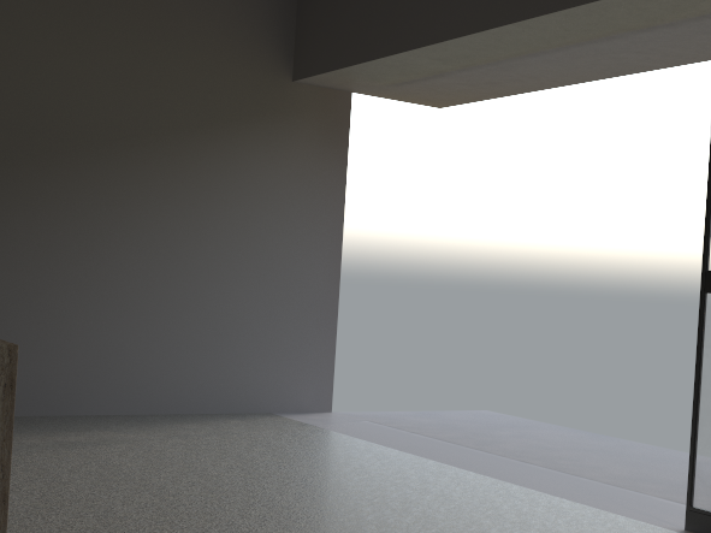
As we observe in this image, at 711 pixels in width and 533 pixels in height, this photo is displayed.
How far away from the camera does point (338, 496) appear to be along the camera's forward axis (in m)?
4.66

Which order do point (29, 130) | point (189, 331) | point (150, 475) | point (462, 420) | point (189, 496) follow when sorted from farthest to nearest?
point (462, 420)
point (189, 331)
point (29, 130)
point (150, 475)
point (189, 496)

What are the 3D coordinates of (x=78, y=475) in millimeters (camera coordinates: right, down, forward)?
(-1233, 935, 4779)

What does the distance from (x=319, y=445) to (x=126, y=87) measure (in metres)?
2.62

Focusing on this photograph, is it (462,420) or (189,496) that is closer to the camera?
(189,496)

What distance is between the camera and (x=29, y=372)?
657cm

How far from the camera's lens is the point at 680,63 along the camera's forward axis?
607 centimetres

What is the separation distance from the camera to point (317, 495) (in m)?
4.66

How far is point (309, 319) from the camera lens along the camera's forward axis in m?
7.59

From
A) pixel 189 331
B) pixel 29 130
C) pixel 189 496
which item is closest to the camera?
pixel 189 496

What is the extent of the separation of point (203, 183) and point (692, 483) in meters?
3.95

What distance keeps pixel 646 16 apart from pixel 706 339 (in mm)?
2771

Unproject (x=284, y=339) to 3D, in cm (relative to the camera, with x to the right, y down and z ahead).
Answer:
(-50, 52, 749)

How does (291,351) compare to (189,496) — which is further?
(291,351)

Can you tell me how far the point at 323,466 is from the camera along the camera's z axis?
5403 mm

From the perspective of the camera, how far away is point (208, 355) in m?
7.19

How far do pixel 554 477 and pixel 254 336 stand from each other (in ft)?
8.60

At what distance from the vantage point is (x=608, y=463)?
19.8ft

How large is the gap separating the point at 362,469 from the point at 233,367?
213 cm

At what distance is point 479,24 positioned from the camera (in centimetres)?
569

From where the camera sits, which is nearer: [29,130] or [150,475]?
[150,475]

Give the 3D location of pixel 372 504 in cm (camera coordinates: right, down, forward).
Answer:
(7, 101, 452)

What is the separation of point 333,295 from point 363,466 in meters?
2.37
